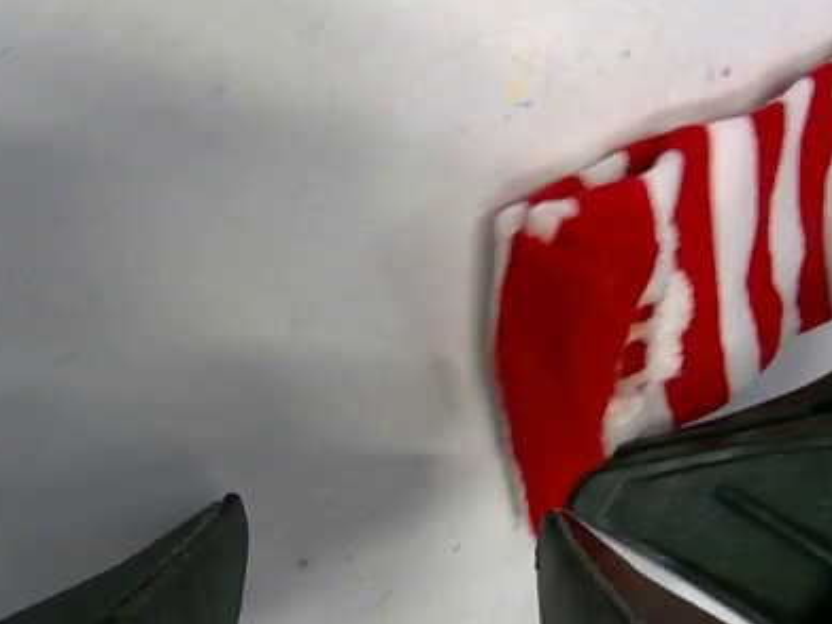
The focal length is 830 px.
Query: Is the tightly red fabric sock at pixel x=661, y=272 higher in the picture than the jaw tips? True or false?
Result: True.
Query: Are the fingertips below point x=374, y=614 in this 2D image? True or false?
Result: False.
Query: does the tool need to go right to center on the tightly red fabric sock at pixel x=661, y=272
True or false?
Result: True.
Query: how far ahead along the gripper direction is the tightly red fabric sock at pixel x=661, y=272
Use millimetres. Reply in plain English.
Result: The forward distance from the fingertips along the gripper's pointing direction to the tightly red fabric sock at pixel x=661, y=272 is 71 mm.
